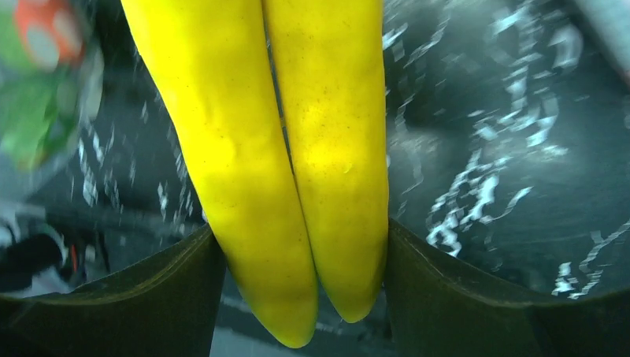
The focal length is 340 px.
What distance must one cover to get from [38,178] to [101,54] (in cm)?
25.8

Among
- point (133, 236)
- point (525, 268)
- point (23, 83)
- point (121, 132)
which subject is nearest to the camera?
point (525, 268)

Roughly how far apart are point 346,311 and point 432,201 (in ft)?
0.593

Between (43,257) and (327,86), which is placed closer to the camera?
(327,86)

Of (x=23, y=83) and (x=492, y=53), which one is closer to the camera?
(x=492, y=53)

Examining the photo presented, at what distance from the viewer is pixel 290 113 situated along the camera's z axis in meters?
0.105

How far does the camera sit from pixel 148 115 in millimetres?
374

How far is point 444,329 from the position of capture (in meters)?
0.078

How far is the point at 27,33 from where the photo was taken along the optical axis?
0.936ft

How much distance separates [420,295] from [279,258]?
0.158 feet

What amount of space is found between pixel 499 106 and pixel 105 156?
434 millimetres

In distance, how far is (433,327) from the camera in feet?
0.276

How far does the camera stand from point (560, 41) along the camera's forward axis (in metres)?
0.222

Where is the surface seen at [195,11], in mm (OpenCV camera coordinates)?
(-29, -41, 83)

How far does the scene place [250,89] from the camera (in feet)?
0.314

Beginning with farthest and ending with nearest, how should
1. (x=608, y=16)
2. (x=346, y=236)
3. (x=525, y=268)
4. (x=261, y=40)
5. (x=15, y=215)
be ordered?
(x=15, y=215) > (x=525, y=268) > (x=608, y=16) > (x=346, y=236) > (x=261, y=40)

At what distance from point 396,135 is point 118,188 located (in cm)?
35.9

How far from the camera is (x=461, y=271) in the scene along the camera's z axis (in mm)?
87

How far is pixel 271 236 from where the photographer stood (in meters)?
0.114

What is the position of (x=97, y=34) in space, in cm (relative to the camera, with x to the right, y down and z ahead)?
(-23.6, -15.6, 36.2)

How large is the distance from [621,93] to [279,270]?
247 mm

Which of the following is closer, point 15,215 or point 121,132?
point 121,132

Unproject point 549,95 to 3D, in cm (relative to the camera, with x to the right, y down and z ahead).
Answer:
(16.0, -5.7, 23.4)
